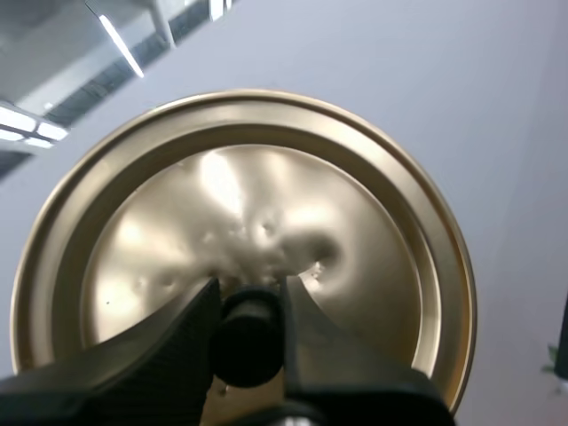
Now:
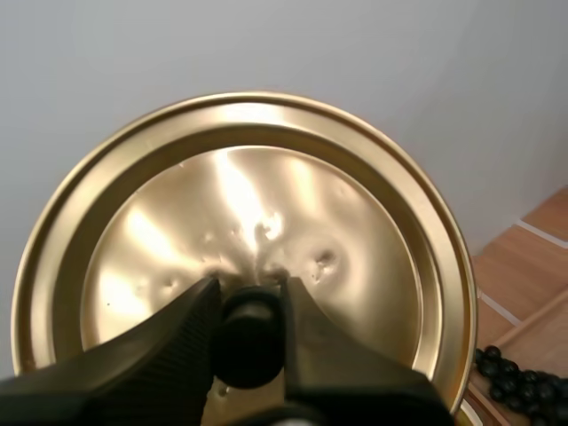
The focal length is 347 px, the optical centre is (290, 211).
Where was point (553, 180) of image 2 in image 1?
out of view
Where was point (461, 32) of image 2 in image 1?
[516, 162]
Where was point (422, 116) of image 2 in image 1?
[503, 237]
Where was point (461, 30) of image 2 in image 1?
[515, 161]
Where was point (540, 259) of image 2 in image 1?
out of view
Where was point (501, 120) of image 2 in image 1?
out of view
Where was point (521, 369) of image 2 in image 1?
out of view
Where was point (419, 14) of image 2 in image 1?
[472, 160]
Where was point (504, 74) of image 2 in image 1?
out of view
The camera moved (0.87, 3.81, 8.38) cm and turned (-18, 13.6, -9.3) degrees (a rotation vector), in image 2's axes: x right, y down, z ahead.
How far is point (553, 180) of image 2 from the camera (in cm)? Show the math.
Same point in image 1: out of view, so can't triangulate
Estimated depth ≈ 63.3 cm
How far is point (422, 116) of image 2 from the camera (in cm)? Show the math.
Same point in image 1: (503, 237)
Lens distortion: small
With the camera's turn undone = (503, 237) rotated by (18, -13.6, 9.3) degrees = (406, 155)
Disparity in y = 155 - 116 = 39 px
Pixels from centre = 155 - 211 = -56 px
Depth = (focal length * move down - pixels from centre * move ahead) / disparity = (347 * 3.81 - (-56) * 8.38) / 39 = (1322.07 - (-469.28)) / 39 = 1791.35 / 39 = 45.9 cm
